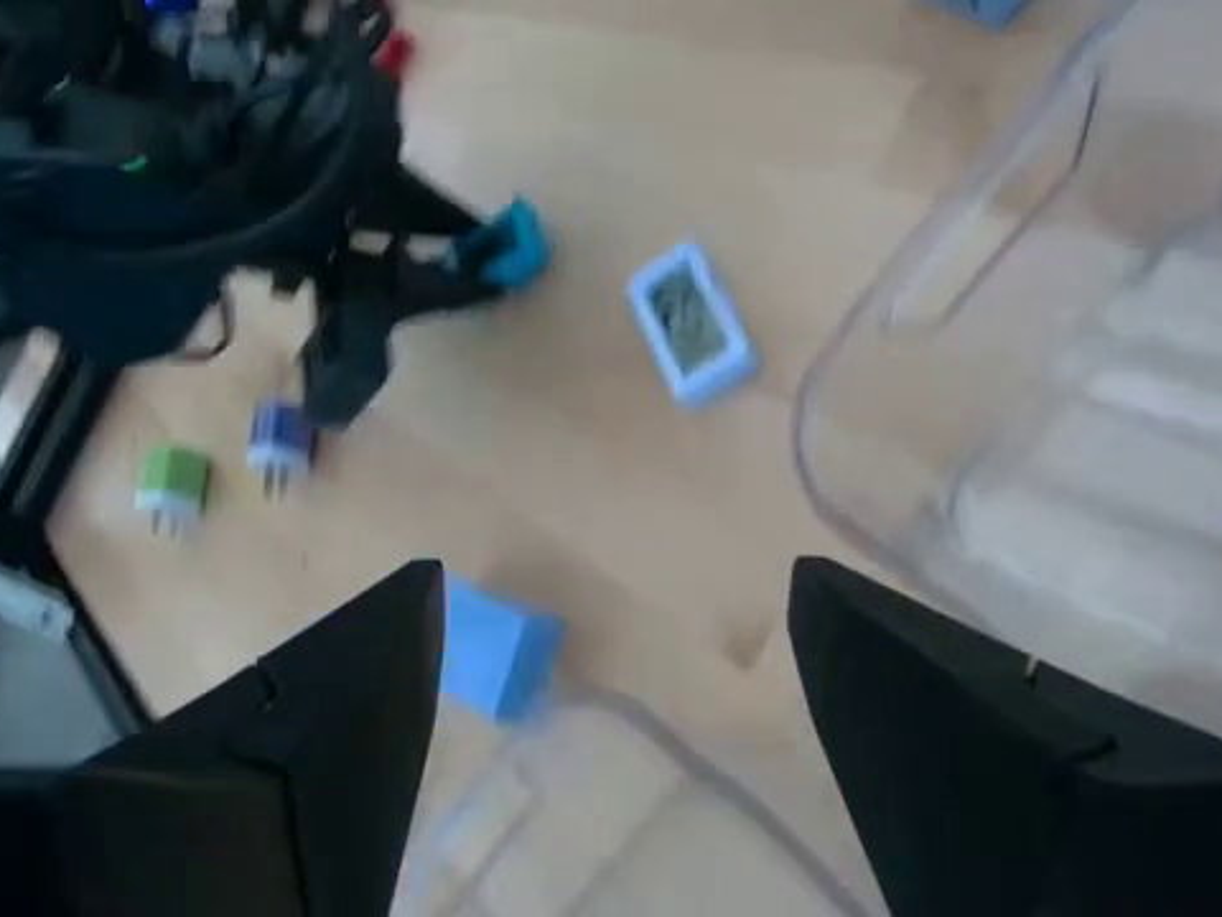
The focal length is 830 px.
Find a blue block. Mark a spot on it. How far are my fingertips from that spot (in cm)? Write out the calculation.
Where the fingertips would meet: pixel (628, 594), depth ~ 10.9 cm
Blue block: pixel (505, 638), depth ~ 33.3 cm
Forward = object depth - fingertip depth = 33.3 - 10.9 = 22.4 cm
Right of the fingertips ~ -2.8 cm
Down from the fingertips ~ 5.6 cm
Distance = sqrt(forward**2 + right**2 + down**2) = sqrt(22.4**2 + (-2.8)**2 + 5.6**2) = 23.3 cm
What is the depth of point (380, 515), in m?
0.433
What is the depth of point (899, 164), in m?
0.317
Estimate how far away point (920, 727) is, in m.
0.076
